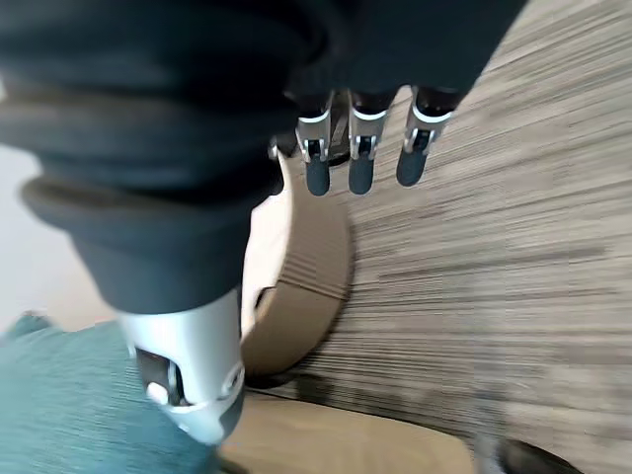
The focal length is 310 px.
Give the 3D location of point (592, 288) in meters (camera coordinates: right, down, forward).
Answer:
(0.453, 0.058, 0.484)

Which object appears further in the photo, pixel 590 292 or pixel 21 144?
pixel 590 292

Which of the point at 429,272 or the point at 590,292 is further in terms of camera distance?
the point at 429,272

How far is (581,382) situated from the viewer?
0.46 metres

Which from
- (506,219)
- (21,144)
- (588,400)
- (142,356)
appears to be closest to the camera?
(21,144)

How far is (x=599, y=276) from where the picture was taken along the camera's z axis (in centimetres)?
48.3

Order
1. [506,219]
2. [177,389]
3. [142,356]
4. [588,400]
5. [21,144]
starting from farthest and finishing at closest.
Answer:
[506,219], [588,400], [177,389], [142,356], [21,144]

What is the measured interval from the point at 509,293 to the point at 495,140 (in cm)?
31.0

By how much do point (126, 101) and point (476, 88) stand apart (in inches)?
32.90

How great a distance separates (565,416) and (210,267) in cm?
62.0

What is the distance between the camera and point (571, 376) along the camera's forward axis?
46.9 centimetres

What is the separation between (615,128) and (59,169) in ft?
2.49

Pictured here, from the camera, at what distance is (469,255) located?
60.2 cm

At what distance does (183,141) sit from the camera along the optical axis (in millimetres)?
45

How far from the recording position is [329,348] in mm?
736

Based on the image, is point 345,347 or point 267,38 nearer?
point 267,38

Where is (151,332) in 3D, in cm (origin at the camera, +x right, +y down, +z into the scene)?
(-3.2, 1.7, 6.6)

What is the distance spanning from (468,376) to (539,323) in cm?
14.6

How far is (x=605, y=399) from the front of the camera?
43.9 cm

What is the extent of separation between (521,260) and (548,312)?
9.5 centimetres

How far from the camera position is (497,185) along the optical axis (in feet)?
1.99

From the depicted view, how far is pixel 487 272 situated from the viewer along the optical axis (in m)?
0.58

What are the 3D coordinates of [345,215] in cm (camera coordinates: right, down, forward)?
(11.4, -9.4, 81.1)
